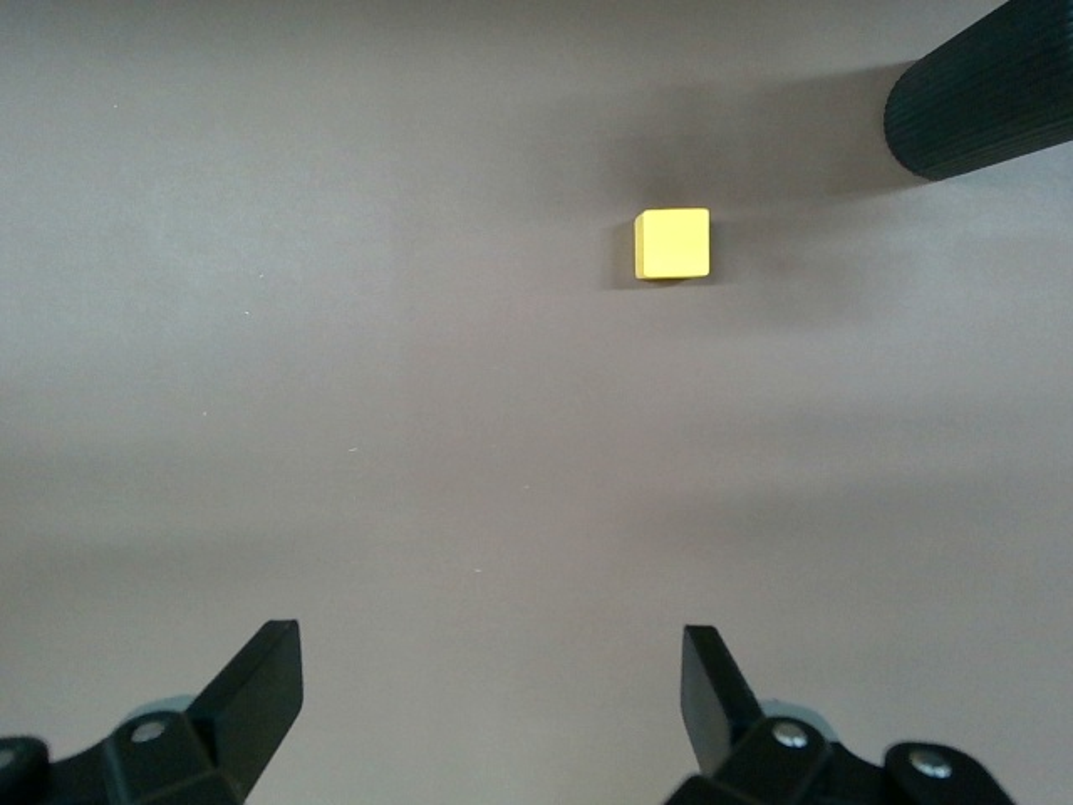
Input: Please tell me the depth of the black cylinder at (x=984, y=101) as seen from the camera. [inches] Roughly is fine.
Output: 16 inches.
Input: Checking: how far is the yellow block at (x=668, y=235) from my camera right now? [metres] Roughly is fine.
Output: 0.48 metres.
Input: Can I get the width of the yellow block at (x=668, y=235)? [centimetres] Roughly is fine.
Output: 5 centimetres.
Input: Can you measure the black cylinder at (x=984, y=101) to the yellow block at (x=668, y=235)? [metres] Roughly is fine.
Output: 0.21 metres.
